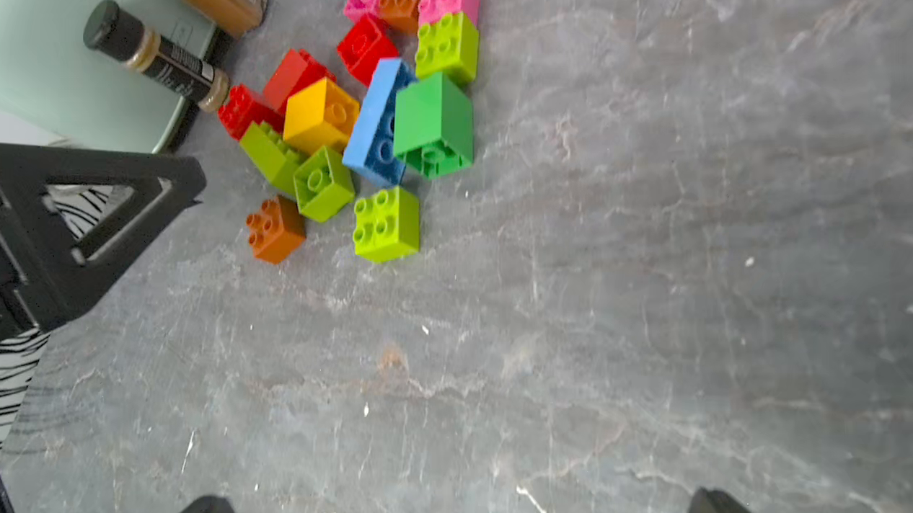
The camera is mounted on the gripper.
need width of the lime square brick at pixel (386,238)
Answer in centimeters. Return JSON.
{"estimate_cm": 3.6}
